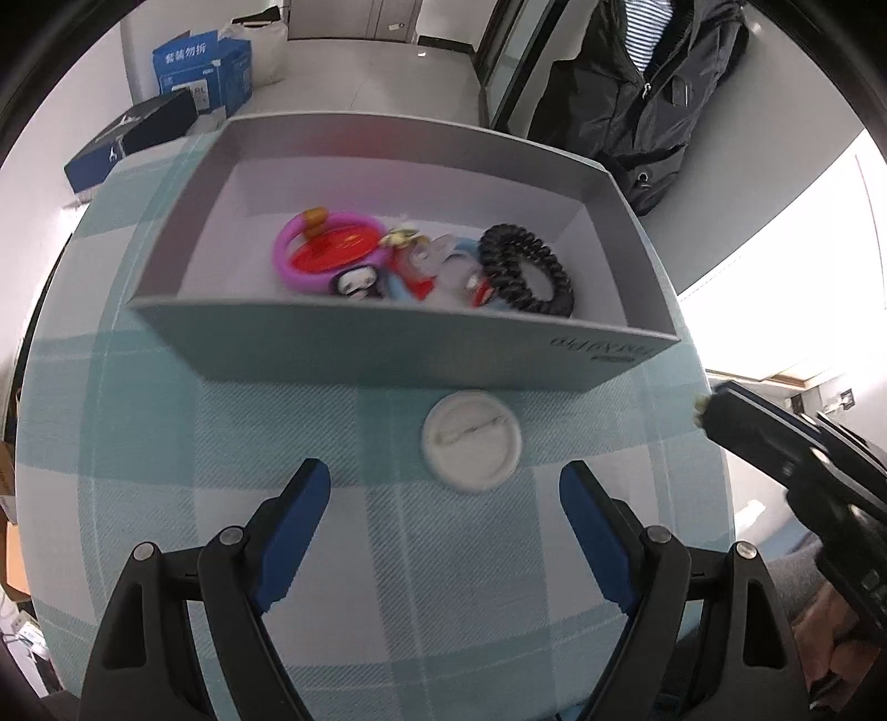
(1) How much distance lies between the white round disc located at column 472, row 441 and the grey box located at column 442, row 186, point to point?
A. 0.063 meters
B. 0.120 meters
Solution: B
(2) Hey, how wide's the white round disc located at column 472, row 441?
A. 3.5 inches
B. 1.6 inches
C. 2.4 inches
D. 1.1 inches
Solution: B
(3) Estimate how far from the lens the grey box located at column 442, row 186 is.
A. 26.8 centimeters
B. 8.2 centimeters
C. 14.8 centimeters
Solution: C
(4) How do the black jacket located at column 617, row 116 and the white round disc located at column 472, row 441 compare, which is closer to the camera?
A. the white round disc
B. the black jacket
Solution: A
